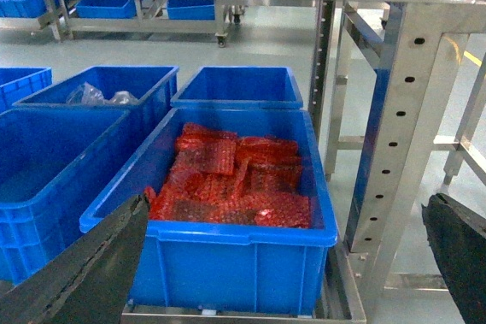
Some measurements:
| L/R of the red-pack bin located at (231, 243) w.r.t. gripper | Left. |
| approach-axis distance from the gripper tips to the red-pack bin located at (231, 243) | 23.0 cm. |
